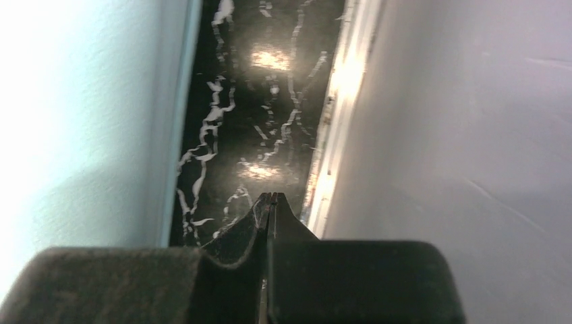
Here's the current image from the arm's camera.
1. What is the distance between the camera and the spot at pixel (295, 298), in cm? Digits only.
3.0
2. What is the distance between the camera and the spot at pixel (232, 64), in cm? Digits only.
28.1
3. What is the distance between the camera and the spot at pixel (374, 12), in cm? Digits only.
30.8
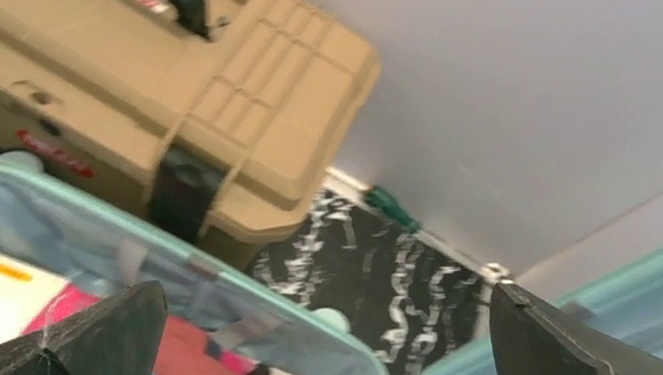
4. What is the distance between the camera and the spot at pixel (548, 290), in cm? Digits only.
70.4
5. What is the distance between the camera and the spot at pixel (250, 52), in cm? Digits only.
50.8
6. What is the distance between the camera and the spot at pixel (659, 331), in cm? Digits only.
33.3
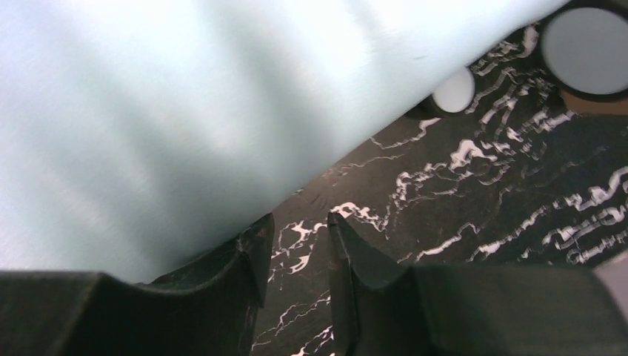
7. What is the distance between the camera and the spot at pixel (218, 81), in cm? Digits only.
11.0
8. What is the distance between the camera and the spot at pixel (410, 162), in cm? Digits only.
34.7
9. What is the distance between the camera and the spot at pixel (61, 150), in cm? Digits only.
10.2
